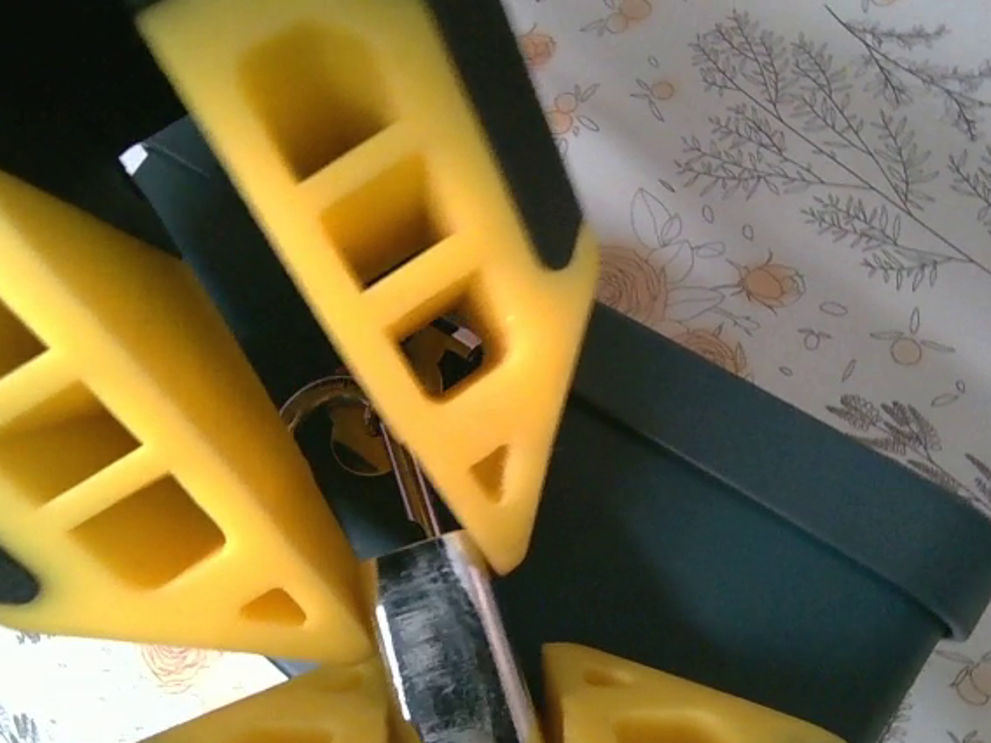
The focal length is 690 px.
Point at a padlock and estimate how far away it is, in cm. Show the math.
Pixel: (467, 722)
Endpoints: (371, 597), (481, 559)
Size in pixels = sqrt((481 - 371)^2 + (597 - 559)^2) = 116 px
Actual size: about 1.3 cm
Distance from the camera = focal length * actual size / size in pixels = 690 * 1.3 / 116 = 7.7 cm
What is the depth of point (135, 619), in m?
0.07
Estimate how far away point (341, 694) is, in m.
0.07
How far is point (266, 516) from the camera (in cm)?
6.5
